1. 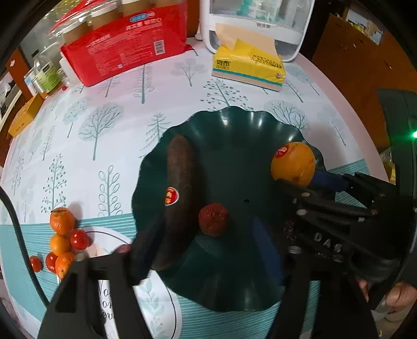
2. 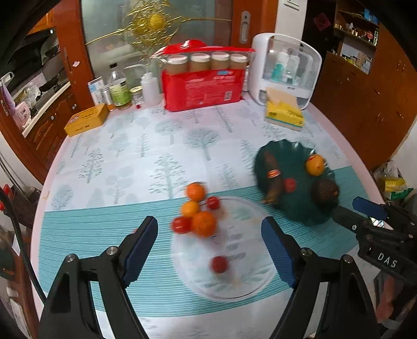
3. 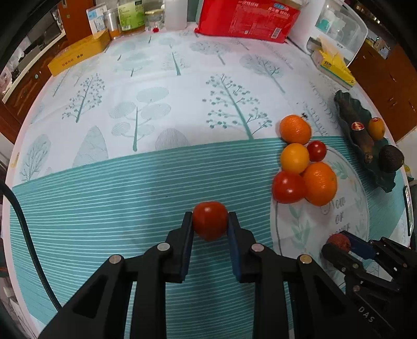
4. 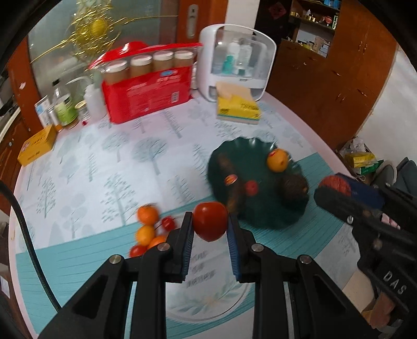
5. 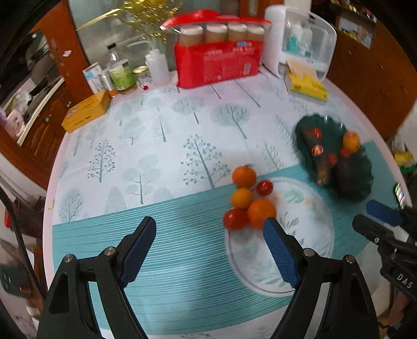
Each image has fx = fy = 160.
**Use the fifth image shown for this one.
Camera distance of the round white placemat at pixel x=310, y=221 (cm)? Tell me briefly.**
Maybe 22.7 cm.

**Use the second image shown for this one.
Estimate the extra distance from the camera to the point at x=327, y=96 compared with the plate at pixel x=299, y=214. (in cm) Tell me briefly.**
115.8 cm, approximately.

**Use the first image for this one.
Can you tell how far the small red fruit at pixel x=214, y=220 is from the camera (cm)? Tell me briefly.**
Maybe 13.9 cm.

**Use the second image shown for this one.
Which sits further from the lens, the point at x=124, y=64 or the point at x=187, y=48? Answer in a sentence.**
The more distant is the point at x=124, y=64.

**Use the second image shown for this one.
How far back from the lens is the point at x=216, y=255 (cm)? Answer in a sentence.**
It's about 25.4 cm away.

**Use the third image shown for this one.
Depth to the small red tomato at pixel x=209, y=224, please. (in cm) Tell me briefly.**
Close to 10.6 cm.

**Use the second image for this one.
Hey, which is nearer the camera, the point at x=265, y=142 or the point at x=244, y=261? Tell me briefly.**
Closer: the point at x=244, y=261

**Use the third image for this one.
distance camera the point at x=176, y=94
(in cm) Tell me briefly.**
18.6 cm from the camera.

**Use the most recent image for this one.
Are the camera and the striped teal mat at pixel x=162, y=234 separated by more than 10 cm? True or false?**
true

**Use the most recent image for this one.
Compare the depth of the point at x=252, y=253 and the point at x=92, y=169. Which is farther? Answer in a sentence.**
The point at x=92, y=169 is farther.

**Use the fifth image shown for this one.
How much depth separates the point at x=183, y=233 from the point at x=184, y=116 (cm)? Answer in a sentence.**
It's 12.4 cm deeper.

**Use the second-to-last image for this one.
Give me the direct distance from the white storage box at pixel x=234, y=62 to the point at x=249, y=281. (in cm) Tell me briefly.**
Somewhere around 59.8 cm.

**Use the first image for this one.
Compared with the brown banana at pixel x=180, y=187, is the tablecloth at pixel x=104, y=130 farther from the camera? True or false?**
true

